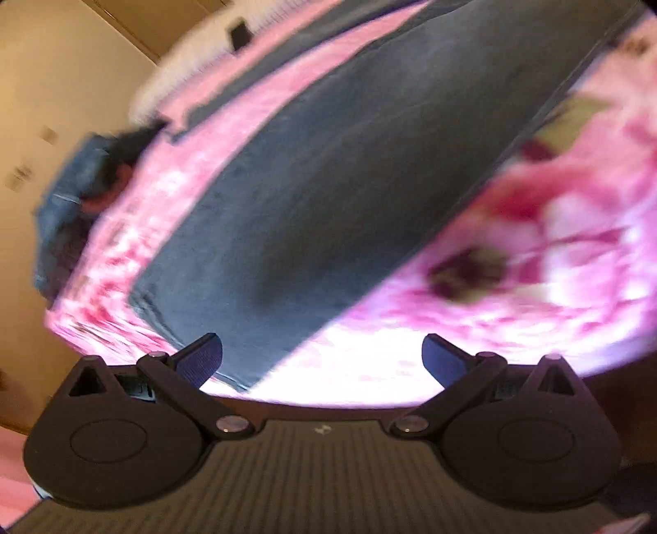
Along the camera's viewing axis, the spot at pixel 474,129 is 12.2 cm out.
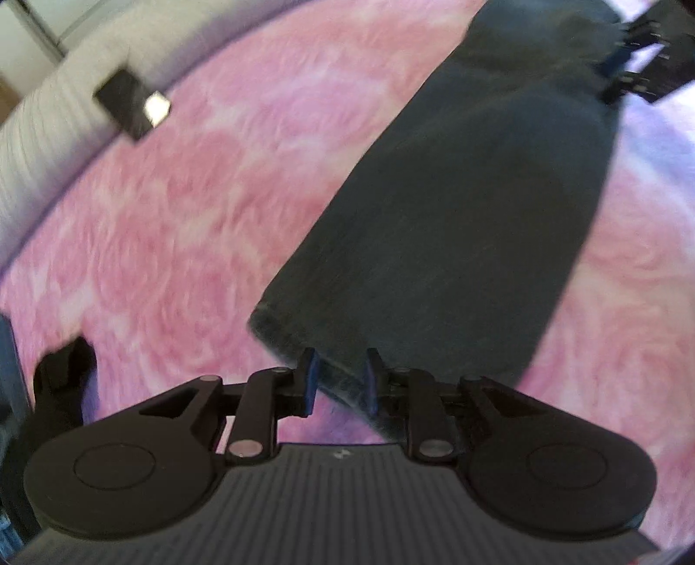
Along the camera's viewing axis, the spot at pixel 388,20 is 31.7 cm out.
